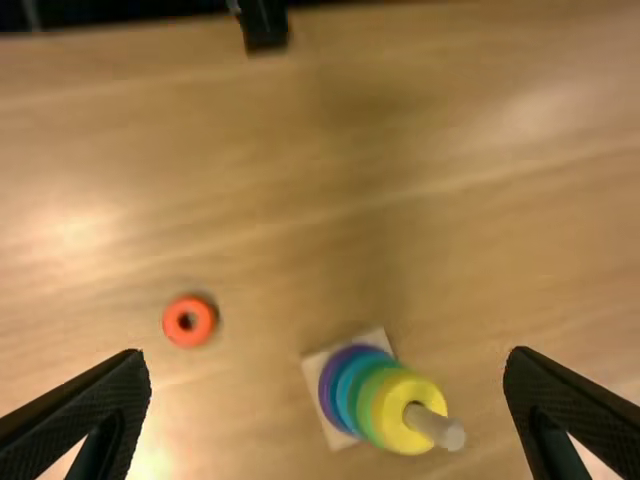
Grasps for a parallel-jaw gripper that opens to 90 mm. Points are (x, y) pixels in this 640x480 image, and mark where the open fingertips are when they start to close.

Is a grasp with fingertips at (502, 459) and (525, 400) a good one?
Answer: No

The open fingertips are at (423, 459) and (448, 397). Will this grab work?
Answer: Yes

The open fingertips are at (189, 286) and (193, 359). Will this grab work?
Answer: Yes

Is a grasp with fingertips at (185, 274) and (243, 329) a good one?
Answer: No

